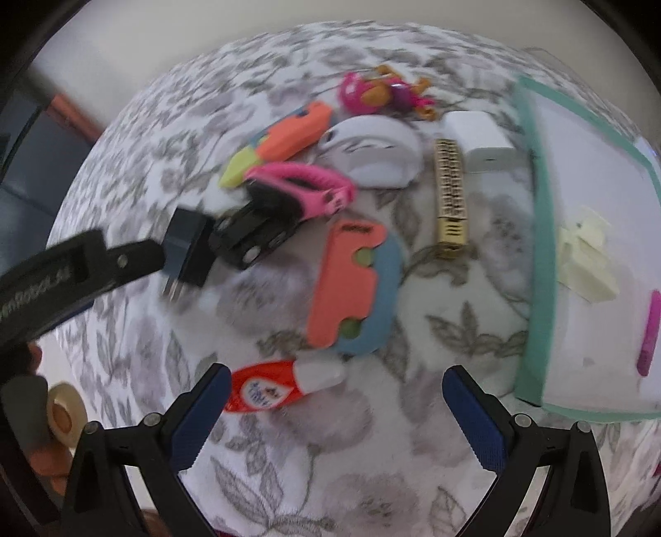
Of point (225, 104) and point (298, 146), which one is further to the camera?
point (225, 104)

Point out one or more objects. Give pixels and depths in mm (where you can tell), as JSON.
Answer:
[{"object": "white mouse", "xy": [371, 148], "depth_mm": 155}, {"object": "coral-and-blue toy", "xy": [355, 284], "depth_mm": 129}, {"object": "tape roll", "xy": [63, 413]}, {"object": "red-and-white glue tube", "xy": [284, 385], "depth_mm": 124}, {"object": "gold comb", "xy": [451, 194], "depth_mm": 130}, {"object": "orange-and-yellow toy knife", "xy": [289, 136], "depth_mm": 164}]

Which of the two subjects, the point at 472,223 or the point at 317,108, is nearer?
the point at 472,223

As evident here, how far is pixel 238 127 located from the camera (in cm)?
20.8

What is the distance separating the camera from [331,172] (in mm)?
156

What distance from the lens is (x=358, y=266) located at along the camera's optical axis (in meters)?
0.131

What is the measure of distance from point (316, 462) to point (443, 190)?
17.9 centimetres

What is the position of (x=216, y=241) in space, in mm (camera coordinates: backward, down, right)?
(-141, -31, -72)

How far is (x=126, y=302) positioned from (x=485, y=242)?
305mm

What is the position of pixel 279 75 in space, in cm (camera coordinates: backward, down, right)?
(-22.1, -26.2, -6.8)

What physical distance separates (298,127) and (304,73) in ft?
0.454

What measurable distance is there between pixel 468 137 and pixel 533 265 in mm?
95

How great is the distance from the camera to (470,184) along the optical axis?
149 mm

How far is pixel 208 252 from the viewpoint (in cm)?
16.2

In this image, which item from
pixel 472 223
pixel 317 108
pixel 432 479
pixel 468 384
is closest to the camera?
pixel 468 384

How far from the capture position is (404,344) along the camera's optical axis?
5.36 inches

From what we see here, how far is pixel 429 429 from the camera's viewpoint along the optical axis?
0.121 m

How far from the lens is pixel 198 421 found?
0.243ft
